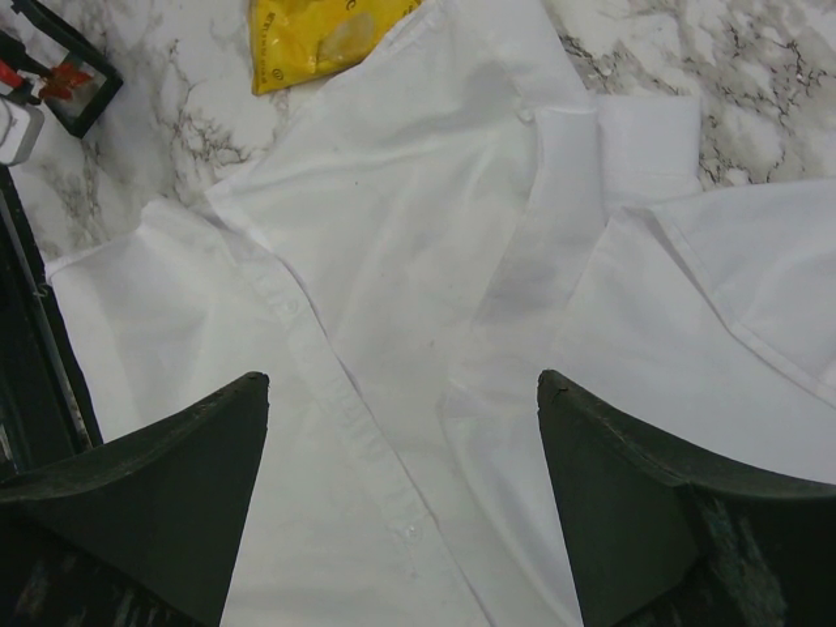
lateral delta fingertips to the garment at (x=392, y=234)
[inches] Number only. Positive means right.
-0.5

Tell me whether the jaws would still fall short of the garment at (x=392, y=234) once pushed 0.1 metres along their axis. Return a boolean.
True

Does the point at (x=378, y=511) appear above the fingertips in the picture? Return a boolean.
False

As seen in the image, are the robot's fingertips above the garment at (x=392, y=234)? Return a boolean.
False

